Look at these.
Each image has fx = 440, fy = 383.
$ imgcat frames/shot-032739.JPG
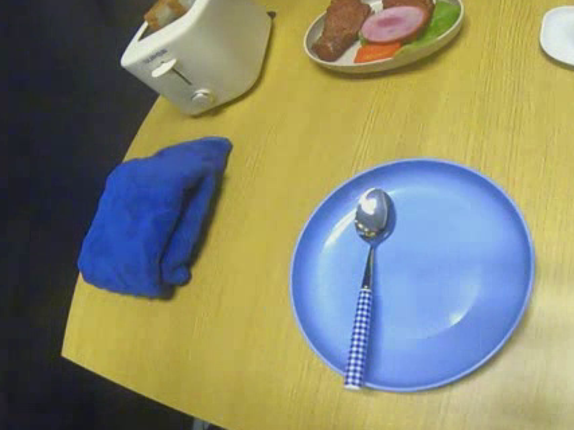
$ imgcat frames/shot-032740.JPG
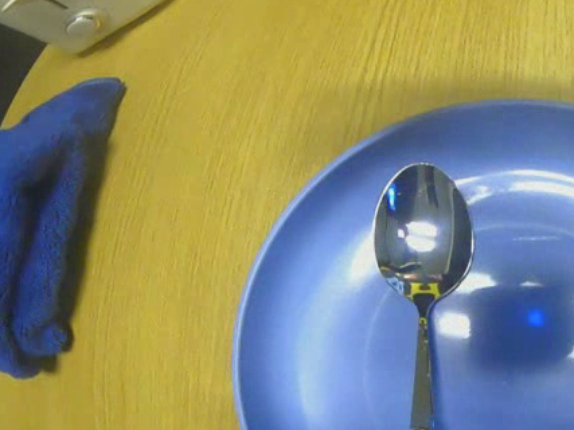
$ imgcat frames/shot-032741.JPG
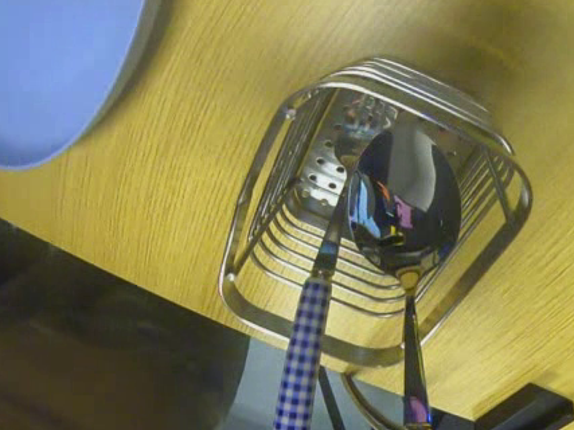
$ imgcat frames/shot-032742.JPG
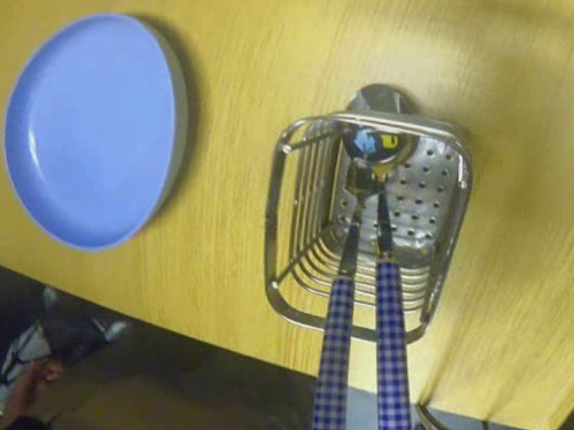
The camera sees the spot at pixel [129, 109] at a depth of 299 millimeters.
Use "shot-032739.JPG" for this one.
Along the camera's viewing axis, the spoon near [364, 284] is 350 millimeters out.
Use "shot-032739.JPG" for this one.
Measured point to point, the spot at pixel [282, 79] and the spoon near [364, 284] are 354 millimeters apart.
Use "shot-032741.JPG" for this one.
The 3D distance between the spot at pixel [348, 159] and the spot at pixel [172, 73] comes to 110 millimeters.
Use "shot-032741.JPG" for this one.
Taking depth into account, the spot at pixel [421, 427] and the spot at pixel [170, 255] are 216 millimeters apart.
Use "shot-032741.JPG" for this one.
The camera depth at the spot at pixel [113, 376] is 385 millimeters.
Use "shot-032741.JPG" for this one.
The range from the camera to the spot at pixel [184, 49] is 212 millimeters.
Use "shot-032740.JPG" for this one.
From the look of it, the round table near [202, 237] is 212 millimeters from the camera.
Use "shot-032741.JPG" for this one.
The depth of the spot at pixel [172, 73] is 221 millimeters.
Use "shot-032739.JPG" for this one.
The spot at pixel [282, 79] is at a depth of 564 millimeters.
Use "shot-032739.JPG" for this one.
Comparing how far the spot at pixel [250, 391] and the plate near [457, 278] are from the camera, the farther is the spot at pixel [250, 391].
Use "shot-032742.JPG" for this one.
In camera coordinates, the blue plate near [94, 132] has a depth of 318 millimeters.
